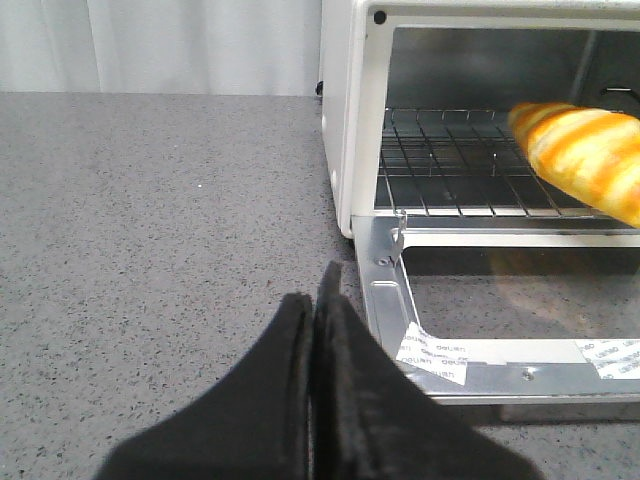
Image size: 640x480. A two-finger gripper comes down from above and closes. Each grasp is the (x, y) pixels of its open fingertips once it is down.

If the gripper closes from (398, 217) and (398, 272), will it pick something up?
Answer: No

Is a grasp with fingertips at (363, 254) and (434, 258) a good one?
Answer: Yes

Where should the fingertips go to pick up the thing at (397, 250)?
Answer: [[374, 242], [422, 245]]

